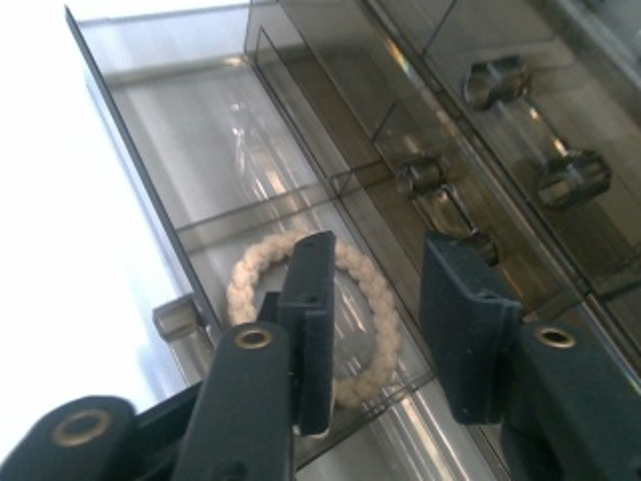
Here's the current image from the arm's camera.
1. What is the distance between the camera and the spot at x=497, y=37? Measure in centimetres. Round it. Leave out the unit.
9
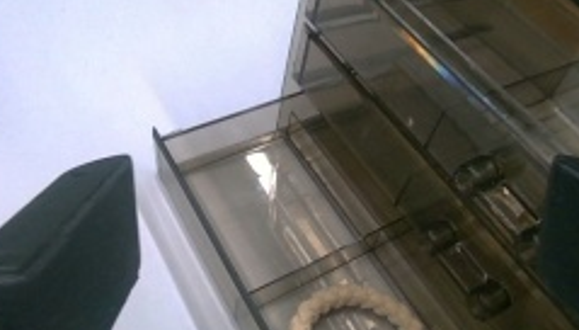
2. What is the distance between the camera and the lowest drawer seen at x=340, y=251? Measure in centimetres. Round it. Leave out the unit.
23
